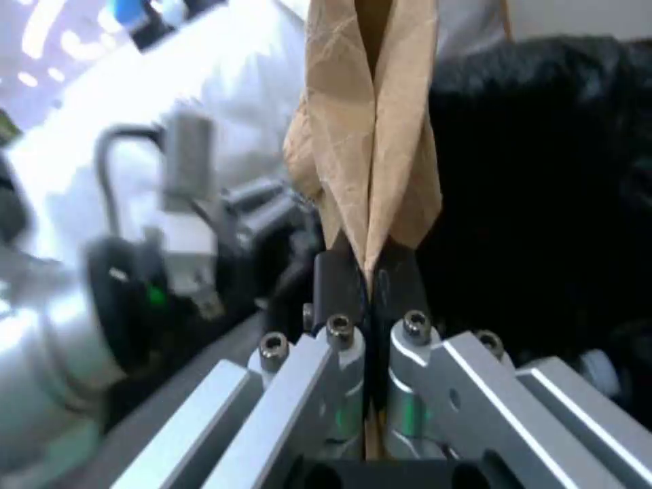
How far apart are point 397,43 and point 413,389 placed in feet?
0.303

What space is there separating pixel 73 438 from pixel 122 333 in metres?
0.072

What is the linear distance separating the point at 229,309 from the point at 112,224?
1.115 feet

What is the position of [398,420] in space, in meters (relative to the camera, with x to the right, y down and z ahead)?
(0.021, 0.038, 0.097)

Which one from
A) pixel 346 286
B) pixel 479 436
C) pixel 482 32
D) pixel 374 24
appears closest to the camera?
pixel 479 436

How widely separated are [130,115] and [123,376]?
35.6 cm

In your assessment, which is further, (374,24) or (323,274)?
(374,24)

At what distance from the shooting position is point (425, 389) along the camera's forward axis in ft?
0.287

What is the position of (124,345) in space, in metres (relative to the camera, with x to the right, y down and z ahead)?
(-0.120, 0.044, 0.197)

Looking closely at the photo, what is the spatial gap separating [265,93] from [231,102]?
50 millimetres

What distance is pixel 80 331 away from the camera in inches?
7.44

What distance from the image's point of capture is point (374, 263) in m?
0.114

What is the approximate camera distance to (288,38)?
0.475 meters

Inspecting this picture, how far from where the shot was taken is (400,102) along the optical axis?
0.119 meters

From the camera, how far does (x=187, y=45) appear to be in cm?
46.9

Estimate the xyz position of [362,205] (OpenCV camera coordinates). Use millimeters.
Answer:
(13, -11, 117)

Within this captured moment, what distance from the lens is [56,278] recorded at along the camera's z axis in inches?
7.77

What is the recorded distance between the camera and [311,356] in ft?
0.267

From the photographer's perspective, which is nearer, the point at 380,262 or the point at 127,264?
the point at 380,262

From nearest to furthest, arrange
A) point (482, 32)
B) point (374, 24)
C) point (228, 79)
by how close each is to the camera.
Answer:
point (374, 24)
point (228, 79)
point (482, 32)

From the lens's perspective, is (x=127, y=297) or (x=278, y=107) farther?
(x=278, y=107)

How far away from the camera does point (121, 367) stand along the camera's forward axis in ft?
0.653

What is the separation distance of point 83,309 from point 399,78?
0.194 meters
